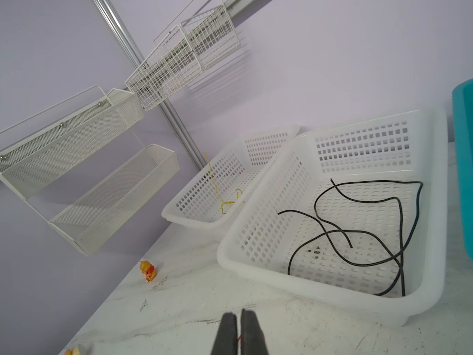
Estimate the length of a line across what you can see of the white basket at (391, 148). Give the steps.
Physical span ≈ 26.4 cm
Opposite edges: (238, 216), (446, 217)
Apparent span = sqrt((446 - 238)^2 + (217 - 216)^2) = 208 px
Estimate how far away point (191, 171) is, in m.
0.896
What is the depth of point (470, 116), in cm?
33.8
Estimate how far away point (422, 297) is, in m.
0.176
